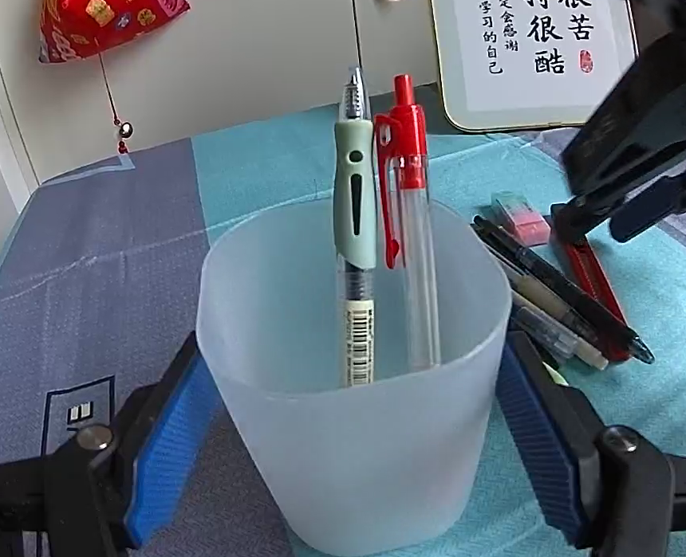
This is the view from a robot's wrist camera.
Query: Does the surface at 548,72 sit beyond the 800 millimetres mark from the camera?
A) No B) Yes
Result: A
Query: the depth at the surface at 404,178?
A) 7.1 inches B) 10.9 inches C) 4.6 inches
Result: C
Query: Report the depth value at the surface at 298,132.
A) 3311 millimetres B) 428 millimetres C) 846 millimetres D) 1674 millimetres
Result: B
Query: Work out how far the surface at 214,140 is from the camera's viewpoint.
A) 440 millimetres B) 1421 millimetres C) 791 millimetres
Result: A
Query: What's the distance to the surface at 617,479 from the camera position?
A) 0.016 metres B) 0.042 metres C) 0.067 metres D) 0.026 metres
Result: C
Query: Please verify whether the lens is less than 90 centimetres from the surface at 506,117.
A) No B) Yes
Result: B
